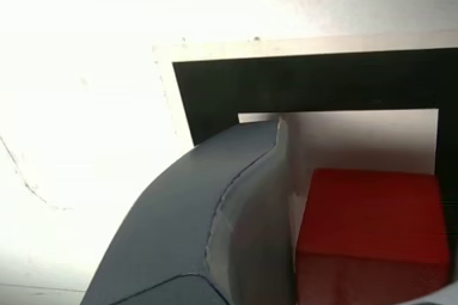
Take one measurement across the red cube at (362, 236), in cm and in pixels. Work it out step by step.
True span ≈ 3.9 cm
Edge pixels: (298, 239), (445, 234)
Apparent span = √((445 - 298)² + (239 - 234)²) = 147 px
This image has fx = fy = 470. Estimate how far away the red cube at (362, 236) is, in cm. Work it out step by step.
Depth = focal length · true span / apparent span = 470 · 3.9 / 147 = 12.5 cm
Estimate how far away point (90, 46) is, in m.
0.147
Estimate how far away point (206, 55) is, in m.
0.141
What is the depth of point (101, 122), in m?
0.163
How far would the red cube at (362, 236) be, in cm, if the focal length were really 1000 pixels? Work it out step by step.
Depth = focal length · true span / apparent span = 1000 · 3.9 / 147 = 26.5 cm
